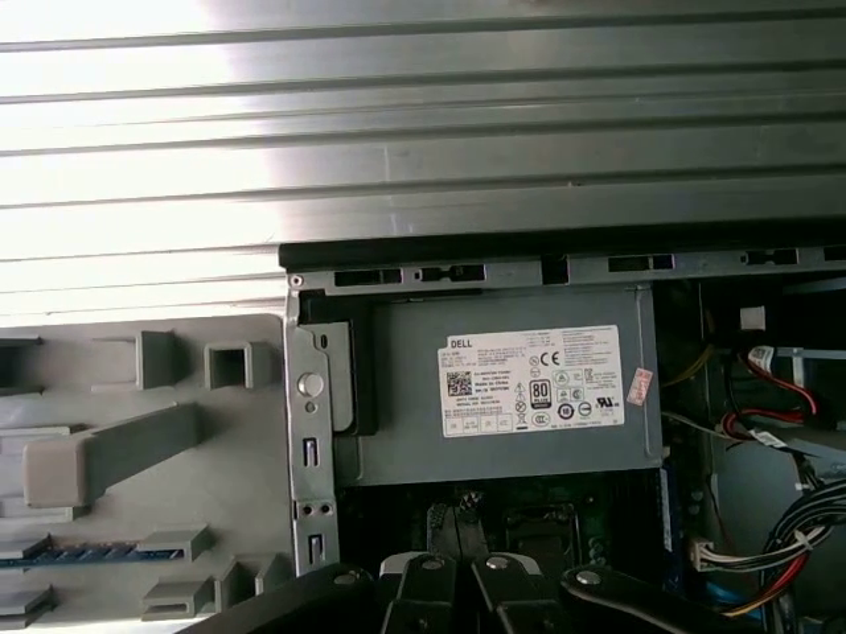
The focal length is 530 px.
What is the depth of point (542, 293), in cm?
22.2
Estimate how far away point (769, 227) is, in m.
0.214
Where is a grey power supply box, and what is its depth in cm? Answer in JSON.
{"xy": [504, 383], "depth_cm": 22.1}
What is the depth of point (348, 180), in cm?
38.0
